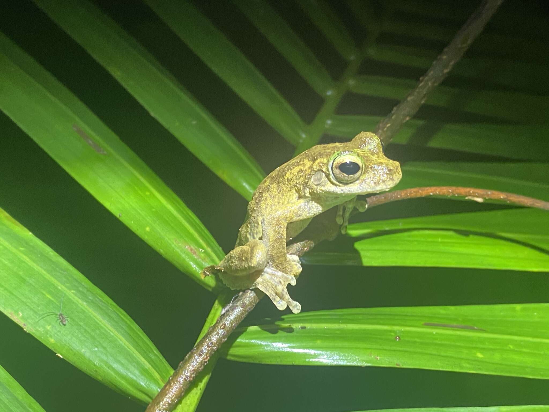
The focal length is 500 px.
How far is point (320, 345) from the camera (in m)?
0.105
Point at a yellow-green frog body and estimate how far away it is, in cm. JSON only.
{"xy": [298, 209], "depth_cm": 13.1}
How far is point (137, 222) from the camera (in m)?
0.113
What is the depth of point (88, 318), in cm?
10.2
